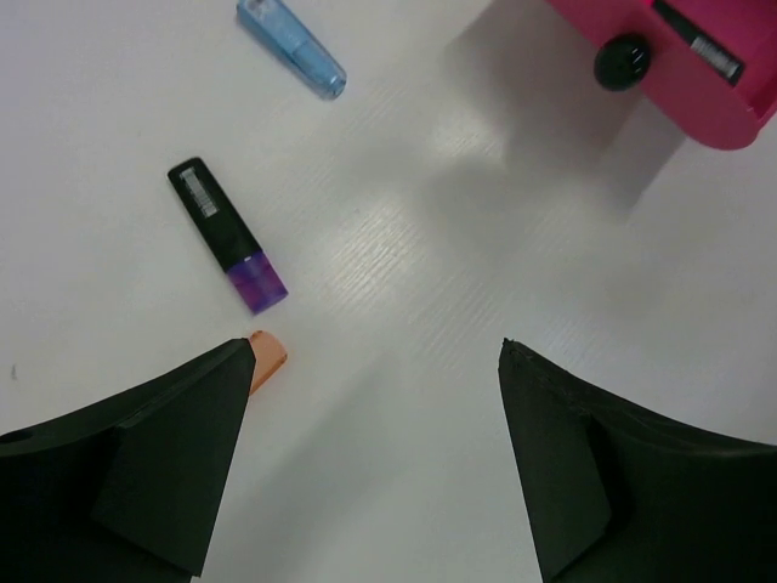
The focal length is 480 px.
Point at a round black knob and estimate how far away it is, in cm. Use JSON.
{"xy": [622, 66], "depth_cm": 27.0}
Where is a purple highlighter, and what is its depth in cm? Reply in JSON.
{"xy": [238, 254], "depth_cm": 29.7}
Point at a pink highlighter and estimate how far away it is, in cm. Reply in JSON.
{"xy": [699, 57], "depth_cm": 26.0}
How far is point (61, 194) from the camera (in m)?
0.295
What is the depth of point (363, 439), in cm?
31.6
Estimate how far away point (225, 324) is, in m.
0.306
